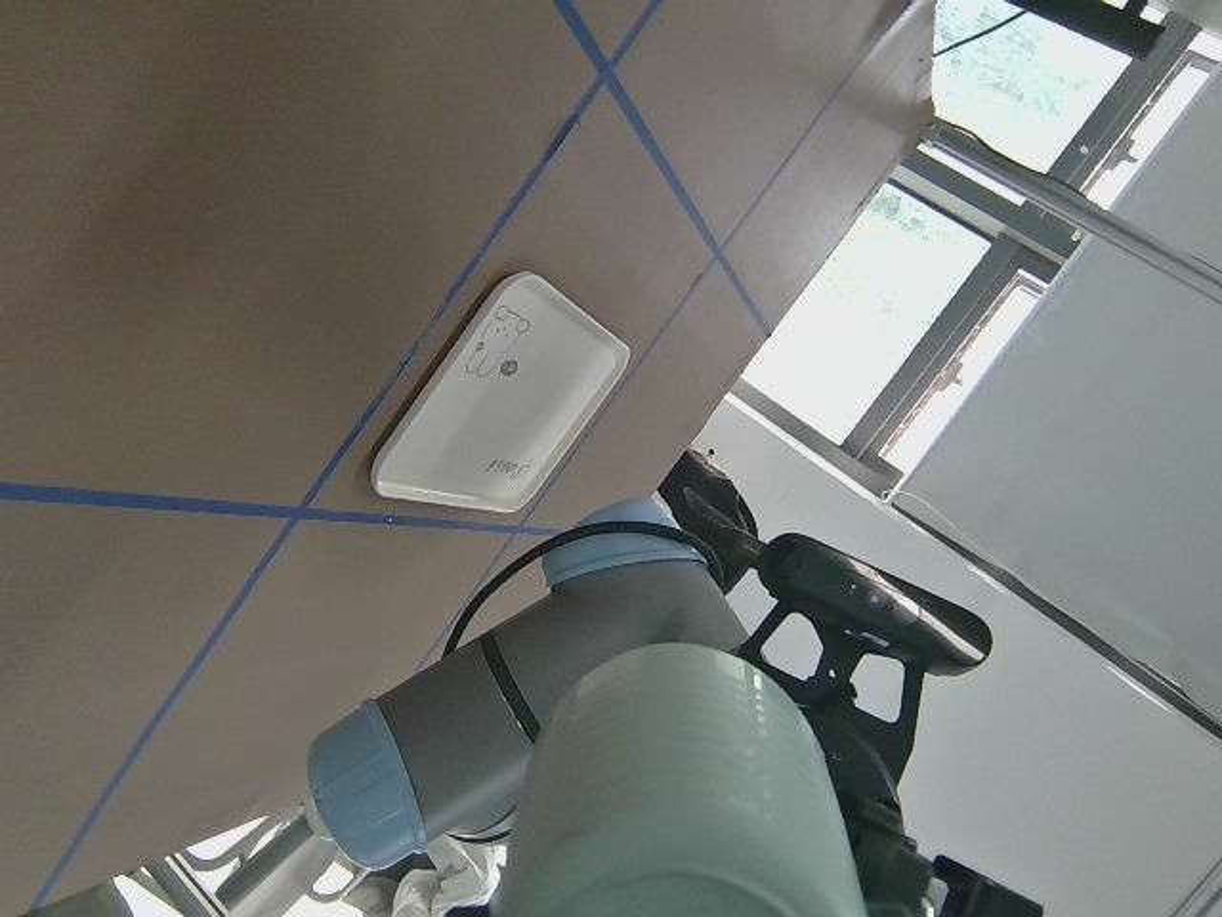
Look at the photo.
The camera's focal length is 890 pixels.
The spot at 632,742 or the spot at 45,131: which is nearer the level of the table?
the spot at 45,131
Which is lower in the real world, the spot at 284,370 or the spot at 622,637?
the spot at 284,370
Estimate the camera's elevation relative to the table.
372 millimeters
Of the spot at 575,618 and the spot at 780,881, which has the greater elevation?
the spot at 780,881
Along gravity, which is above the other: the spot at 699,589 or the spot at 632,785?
the spot at 632,785
